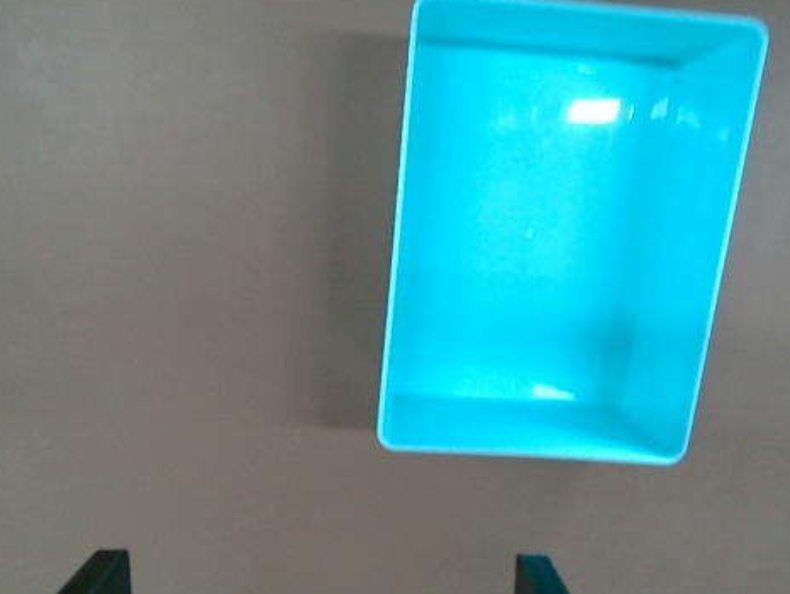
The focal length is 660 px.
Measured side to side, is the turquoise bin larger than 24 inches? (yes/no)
no
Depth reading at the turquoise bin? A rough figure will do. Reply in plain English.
Close to 21 inches.
